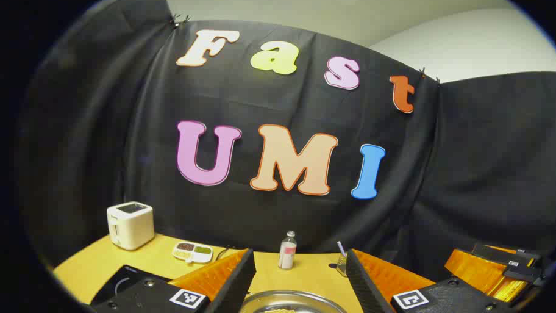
Depth reading at the yellow wooden tabletop at (308, 274)? Round it. Say it as you would aloud. fifty-nine centimetres
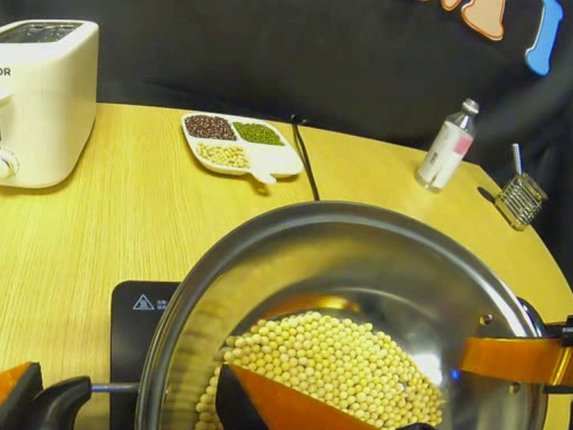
Depth reading at the steel pot at (373, 261)? Round it. Say it as you would aloud. twenty-four centimetres
